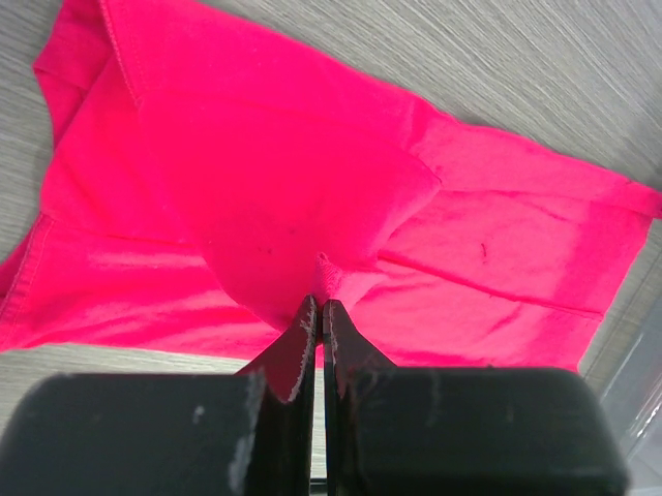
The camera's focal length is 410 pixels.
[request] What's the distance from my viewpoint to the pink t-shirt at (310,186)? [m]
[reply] 0.297
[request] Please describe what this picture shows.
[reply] A dark two-fingered gripper is positioned over a bright pink, partly folded piece of cloth lying on a grey, wood-grained surface.
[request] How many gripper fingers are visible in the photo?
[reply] Two fingers
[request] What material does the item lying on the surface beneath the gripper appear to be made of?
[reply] Fabric
